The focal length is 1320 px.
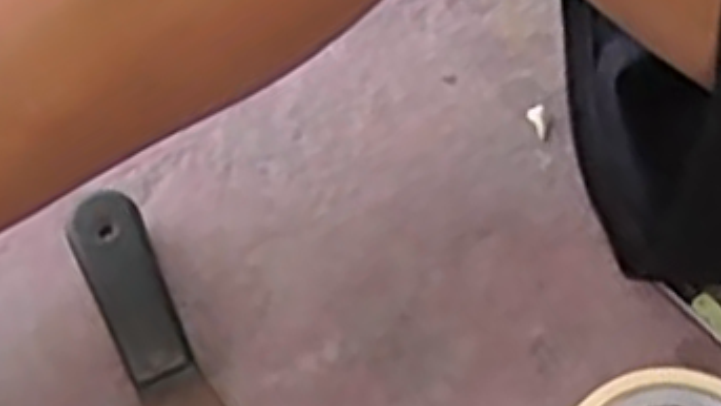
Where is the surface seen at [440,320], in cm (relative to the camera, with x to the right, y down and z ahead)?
(3.5, 5.1, 57.1)

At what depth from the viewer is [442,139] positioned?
2.065 feet

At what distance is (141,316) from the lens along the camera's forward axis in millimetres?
575

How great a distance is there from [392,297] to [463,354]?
0.041 m

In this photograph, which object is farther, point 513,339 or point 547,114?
point 547,114

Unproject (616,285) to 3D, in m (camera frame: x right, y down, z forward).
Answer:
(0.111, 0.035, 0.569)

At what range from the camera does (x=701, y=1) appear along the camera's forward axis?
465 millimetres

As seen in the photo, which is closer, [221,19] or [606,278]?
[221,19]

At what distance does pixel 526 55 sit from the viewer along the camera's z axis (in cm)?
64.7

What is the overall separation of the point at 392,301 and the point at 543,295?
0.066 metres

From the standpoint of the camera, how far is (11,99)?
0.944 feet

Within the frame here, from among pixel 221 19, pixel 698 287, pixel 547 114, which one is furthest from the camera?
pixel 547 114

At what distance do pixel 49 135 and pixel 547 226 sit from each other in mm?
336

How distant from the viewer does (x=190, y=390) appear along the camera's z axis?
552mm

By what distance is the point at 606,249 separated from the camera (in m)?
0.580

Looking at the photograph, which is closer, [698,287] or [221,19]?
[221,19]

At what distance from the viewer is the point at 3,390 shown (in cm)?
57.2

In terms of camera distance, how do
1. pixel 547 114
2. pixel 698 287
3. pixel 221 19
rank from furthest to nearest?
1. pixel 547 114
2. pixel 698 287
3. pixel 221 19

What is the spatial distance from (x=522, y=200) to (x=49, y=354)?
221mm

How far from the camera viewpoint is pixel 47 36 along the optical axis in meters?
0.285

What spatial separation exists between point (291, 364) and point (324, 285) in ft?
0.135

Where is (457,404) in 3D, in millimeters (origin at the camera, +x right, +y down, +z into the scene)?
(41, 85, 553)

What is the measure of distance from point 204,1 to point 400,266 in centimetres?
30.7
